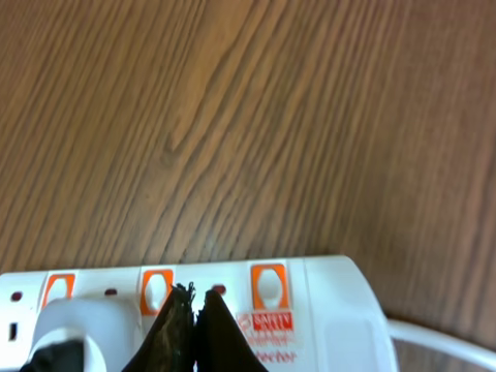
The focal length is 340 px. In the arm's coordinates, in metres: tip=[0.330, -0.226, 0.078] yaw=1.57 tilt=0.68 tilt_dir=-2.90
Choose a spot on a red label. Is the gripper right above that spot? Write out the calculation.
Red label: pixel (269, 320)
Going straight down, the gripper lands at: (230, 289)
Gap right in the picture: about 0.017 m
Gap up in the picture: about -0.013 m
Picture right, in the arm's axes = (cos(yaw), sin(yaw)) = (cos(1.57), sin(1.57)) = (0.001, 1.000)
Picture up, in the arm's axes = (-sin(yaw), cos(yaw)) = (-1.000, 0.001)
Move = gap right * picture right + gap up * picture up = 0.017 * (0.001, 1.000) + (-0.013) * (-1.000, 0.001) = (0.013, 0.017) m
Goal = tip + move = (0.330, -0.226) + (0.013, 0.017) = (0.343, -0.209) m
Distance to move = sqrt(0.013^2 + 0.017^2) = 0.021 m
Lined up (within 0.02 m)? 0.021 >= 0.02, so no
